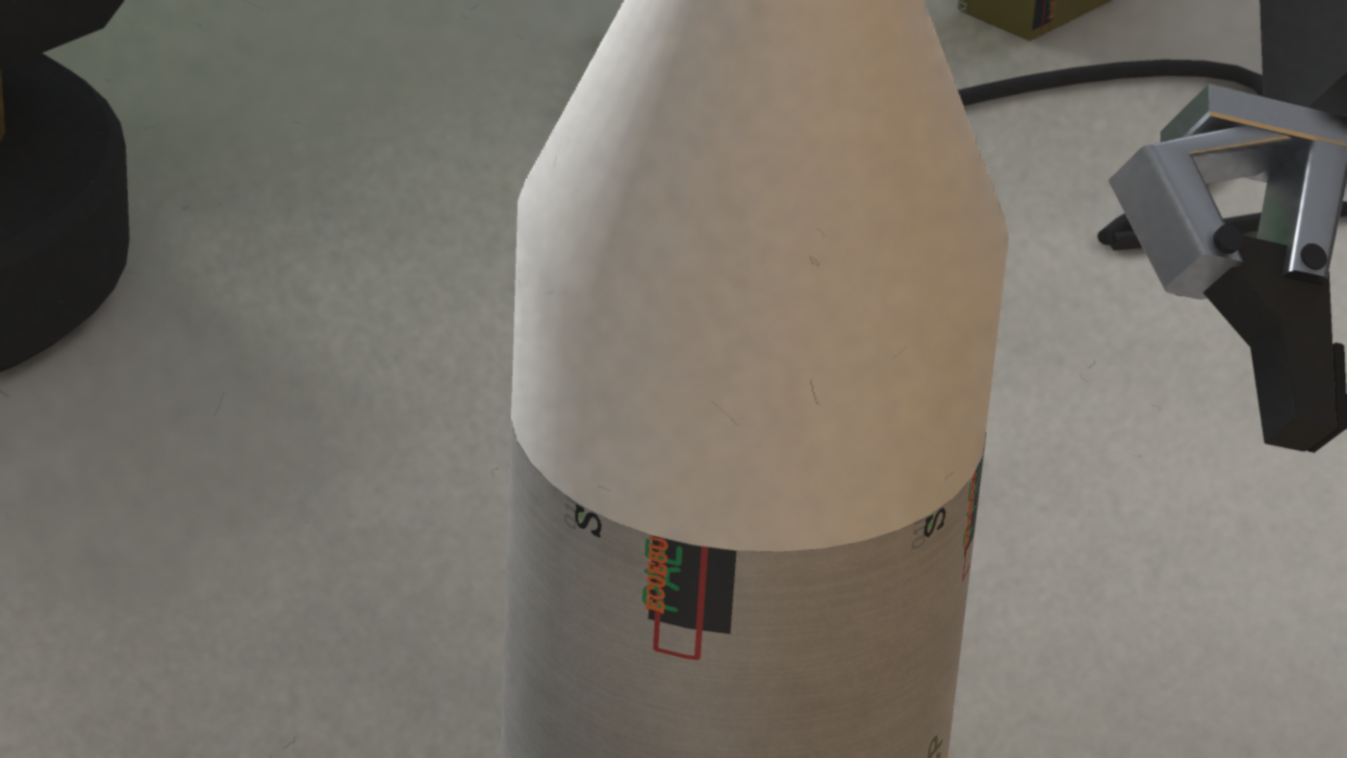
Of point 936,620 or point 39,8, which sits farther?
point 39,8

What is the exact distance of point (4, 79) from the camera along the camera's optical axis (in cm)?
87.8

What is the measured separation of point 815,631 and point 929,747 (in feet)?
0.146

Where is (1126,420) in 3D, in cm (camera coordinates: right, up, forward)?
(11.0, -1.0, 83.4)

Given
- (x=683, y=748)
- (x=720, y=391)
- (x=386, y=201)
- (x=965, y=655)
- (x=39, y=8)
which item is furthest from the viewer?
(x=386, y=201)

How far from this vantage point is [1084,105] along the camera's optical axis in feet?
3.190

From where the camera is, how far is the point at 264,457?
80.2 cm

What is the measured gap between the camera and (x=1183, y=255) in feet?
1.787

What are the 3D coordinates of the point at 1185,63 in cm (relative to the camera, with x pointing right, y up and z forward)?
(14.7, 9.1, 98.7)

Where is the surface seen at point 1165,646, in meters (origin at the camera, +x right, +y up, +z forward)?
(0.108, -0.059, 0.757)

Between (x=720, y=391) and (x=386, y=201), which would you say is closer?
(x=720, y=391)

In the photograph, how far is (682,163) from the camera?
1.636 ft

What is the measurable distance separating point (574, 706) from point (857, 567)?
0.179ft

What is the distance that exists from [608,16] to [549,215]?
0.494 metres

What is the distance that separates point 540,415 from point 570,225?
34 millimetres

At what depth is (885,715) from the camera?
546 millimetres

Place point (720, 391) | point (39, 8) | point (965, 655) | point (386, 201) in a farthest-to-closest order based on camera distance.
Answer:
point (386, 201) > point (39, 8) > point (965, 655) > point (720, 391)

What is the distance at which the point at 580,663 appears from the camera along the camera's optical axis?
54.2 cm

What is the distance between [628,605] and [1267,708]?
252 mm

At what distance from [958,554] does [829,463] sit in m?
0.042

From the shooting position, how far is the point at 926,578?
1.761 ft

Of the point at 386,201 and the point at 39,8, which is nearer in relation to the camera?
the point at 39,8

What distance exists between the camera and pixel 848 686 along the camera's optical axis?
21.15 inches
